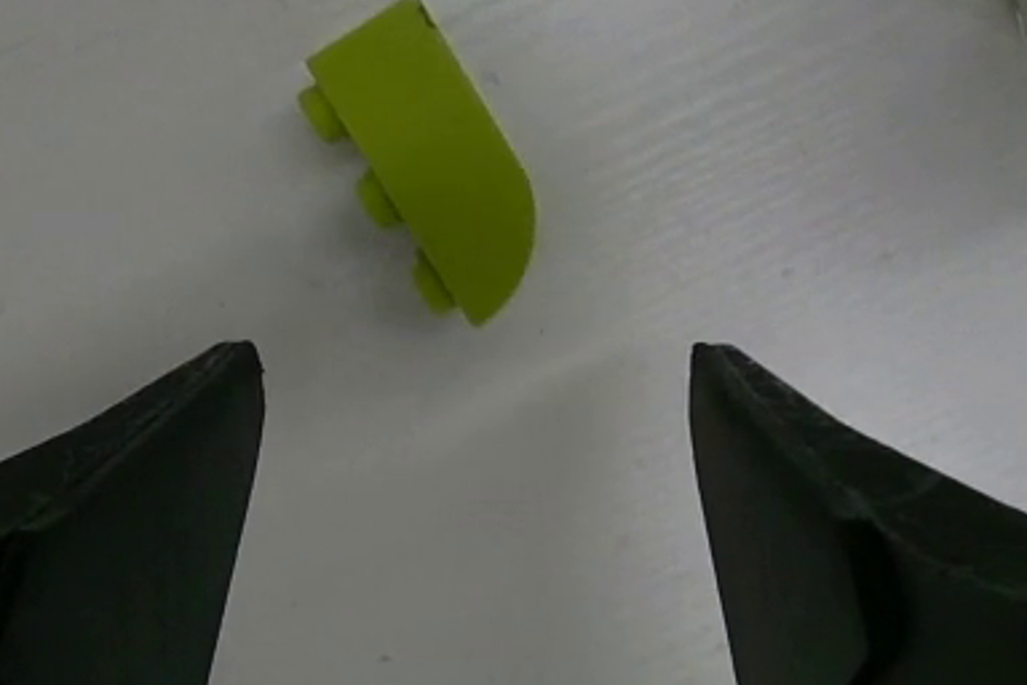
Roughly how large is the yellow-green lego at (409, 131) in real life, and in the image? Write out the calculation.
Physical size ~ 4.6 cm
Edges: (349, 35), (512, 296)
Size in pixels = sqrt((512 - 349)**2 + (296 - 35)**2) = 308 px
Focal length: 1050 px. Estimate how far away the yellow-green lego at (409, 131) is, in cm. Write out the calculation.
Depth = focal length * physical size / size in pixels = 1050 * 4.6 / 308 = 15.7 cm
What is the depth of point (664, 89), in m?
0.185
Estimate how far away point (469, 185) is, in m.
0.156
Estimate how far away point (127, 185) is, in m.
0.184
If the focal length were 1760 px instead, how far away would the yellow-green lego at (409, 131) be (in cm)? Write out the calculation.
Depth = focal length * physical size / size in pixels = 1760 * 4.6 / 308 = 26.3 cm
